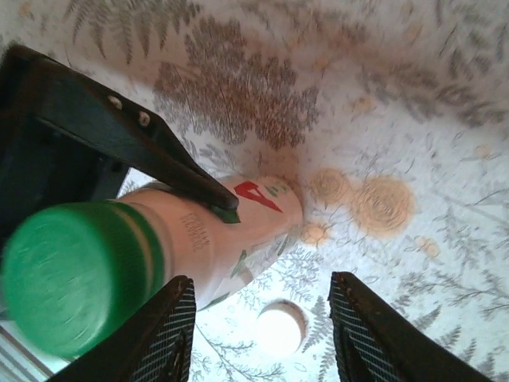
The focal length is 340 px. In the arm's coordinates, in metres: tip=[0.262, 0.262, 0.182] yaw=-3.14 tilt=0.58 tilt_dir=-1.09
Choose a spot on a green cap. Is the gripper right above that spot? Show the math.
Green cap: at (68, 278)
Spot straight below the gripper: (325, 226)
Gap right in the image ≈ -0.043 m
Gap up in the image ≈ 0.007 m (as if seen from straight overhead; perspective puts the point's pixel below the landing spot)
Image right, in the arm's axes = (cos(yaw), sin(yaw)) = (cos(-3.14), sin(-3.14)) = (-1.000, -0.002)
Image up, in the arm's axes = (-sin(yaw), cos(yaw)) = (0.002, -1.000)
Move = gap right · image right + gap up · image up = -0.043 · (-1.000, -0.002) + 0.007 · (0.002, -1.000) = (0.043, -0.007) m
New position = tip + move = (0.262, 0.262) + (0.043, -0.007) = (0.305, 0.255) m
Distance to move = √(0.043² + (-0.007)²) = 0.044 m
Lined up (within 0.02 m)? 0.044 ≥ 0.02, so no
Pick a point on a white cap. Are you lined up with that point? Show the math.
White cap: at (280, 328)
Spot straight below the gripper: (325, 226)
Gap right in the image ≈ -0.038 m
Gap up in the image ≈ -0.084 m
Image right, in the arm's axes = (cos(yaw), sin(yaw)) = (cos(-3.14), sin(-3.14)) = (-1.000, -0.002)
Image up, in the arm's axes = (-sin(yaw), cos(yaw)) = (0.002, -1.000)
Move = gap right · image right + gap up · image up = -0.038 · (-1.000, -0.002) + (-0.084) · (0.002, -1.000) = (0.038, 0.084) m
New position = tip + move = (0.262, 0.262) + (0.038, 0.084) = (0.300, 0.346) m
Distance to move = √(0.038² + 0.084²) = 0.092 m
Lined up (within 0.02 m)? 0.092 ≥ 0.02, so no
